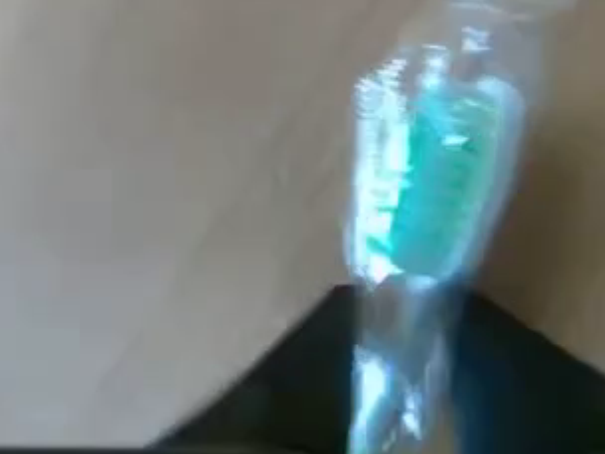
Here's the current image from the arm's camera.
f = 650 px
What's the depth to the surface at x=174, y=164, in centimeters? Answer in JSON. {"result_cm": 9.4}
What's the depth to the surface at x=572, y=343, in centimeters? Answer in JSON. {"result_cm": 8.9}
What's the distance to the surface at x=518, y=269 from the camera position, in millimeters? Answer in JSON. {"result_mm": 87}
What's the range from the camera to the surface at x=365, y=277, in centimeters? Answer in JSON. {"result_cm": 9.1}
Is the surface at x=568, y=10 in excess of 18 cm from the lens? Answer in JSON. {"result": false}
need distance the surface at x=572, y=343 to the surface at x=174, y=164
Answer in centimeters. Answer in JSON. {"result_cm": 6.2}
